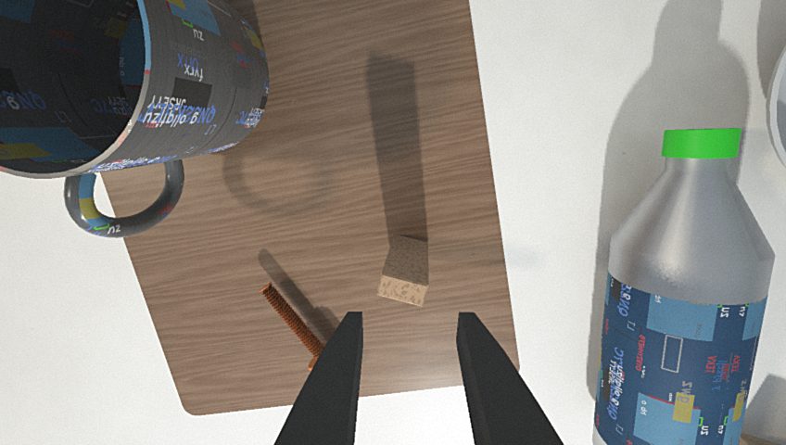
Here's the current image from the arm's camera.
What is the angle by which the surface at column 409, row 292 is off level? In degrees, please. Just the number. 0
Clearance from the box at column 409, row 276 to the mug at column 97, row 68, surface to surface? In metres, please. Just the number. 0.107
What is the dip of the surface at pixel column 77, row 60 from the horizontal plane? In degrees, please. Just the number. 87
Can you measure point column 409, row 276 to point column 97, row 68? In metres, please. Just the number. 0.212
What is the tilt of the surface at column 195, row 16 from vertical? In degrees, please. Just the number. 1
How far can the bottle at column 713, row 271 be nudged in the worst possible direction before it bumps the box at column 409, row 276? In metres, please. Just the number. 0.100
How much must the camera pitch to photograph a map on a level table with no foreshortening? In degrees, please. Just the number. 14
